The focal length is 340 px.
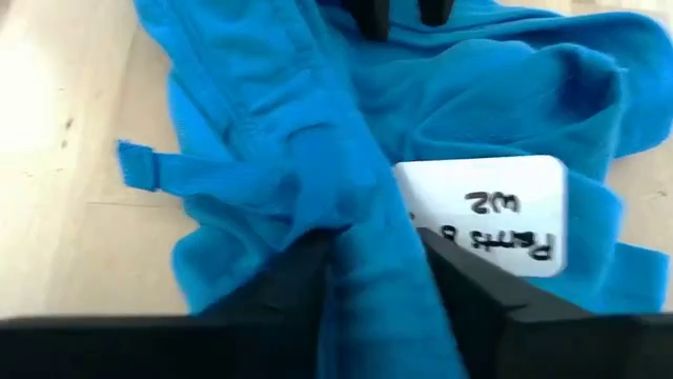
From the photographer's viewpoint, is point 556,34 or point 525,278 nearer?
point 525,278

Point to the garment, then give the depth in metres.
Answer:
(351, 225), 0.092 metres

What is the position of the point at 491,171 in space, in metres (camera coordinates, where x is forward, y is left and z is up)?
(0.096, -0.044, 0.005)

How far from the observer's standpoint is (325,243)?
0.09 metres

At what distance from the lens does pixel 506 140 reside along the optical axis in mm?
113

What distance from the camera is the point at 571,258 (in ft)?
0.32

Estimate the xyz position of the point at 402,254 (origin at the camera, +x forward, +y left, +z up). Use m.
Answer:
(0.088, -0.017, -0.016)

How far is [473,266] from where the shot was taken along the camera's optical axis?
0.08 meters

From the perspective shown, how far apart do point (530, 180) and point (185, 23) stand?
12.2 centimetres

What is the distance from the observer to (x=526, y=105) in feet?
0.38

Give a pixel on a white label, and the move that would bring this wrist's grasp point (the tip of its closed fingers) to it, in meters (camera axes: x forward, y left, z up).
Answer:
(493, 216), offset (-0.015, -0.033, 0.011)

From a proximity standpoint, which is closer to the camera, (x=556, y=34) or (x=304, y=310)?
(x=304, y=310)

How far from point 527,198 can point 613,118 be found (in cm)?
4.4

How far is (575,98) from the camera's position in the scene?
11.5 cm

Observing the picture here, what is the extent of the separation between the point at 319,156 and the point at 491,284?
2.22 inches

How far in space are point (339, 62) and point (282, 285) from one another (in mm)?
86

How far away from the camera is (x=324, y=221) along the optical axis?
93mm

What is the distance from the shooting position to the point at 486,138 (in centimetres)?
11.4
